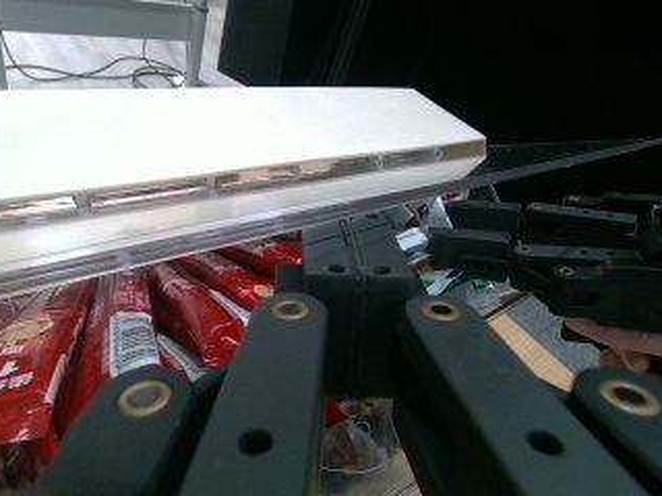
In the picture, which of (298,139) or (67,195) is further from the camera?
(298,139)

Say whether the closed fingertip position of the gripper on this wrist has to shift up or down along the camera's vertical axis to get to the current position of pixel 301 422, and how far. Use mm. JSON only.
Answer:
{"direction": "down", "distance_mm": 18}

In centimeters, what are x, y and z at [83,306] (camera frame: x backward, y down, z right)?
(-15.0, 2.0, -8.5)

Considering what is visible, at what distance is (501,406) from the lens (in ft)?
0.184

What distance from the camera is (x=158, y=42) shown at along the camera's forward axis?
2.312 meters

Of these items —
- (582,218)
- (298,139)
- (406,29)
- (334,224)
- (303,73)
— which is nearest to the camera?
(334,224)

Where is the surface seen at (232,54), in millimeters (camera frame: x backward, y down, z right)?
(-1996, -870, -443)

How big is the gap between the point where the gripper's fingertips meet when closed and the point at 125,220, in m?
0.070

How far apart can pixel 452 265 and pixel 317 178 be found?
0.082m

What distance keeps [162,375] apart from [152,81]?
2.307 metres

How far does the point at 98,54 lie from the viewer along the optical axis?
2.097m

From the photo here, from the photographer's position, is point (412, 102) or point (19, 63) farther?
point (19, 63)

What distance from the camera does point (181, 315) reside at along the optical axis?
142 mm

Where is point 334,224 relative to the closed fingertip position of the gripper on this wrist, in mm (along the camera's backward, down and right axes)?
(-10, -8, -4)

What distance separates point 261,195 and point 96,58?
2351 mm

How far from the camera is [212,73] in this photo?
2.297 meters

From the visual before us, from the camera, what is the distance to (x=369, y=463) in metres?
0.291

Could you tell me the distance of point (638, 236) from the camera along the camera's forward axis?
21.3 centimetres

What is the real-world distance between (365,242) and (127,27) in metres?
1.950

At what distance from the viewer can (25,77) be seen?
174.6 cm

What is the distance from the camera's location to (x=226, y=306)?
0.135 metres

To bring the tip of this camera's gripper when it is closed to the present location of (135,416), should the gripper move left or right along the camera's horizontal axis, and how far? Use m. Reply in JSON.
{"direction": "left", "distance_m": 0.029}

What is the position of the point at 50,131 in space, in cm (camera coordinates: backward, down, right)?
(-15.1, -4.1, -9.8)

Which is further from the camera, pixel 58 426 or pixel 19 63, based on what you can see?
pixel 19 63

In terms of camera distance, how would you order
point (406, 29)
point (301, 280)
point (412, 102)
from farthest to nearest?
point (406, 29), point (412, 102), point (301, 280)

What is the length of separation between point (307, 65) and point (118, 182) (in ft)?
5.493
